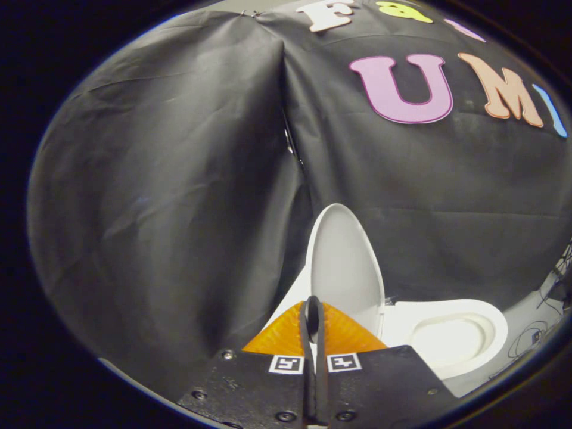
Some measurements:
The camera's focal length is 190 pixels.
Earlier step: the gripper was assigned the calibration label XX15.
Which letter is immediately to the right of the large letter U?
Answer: The letter M is immediately to the right of the letter U.
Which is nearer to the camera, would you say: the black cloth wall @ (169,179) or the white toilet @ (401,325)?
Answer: The black cloth wall
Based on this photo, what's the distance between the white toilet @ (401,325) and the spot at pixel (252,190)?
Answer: 61.6 centimeters
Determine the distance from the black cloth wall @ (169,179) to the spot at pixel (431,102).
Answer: 72.3 centimeters
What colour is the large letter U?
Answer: Purple, or pinkish purple.
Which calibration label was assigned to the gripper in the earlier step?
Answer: The gripper was assigned the calibration label XX15.
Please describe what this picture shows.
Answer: A fisheye view shows a gripper with orange fingers in front of a white object with a raised oval lid, with a black cloth bearing colourful letters behind it.
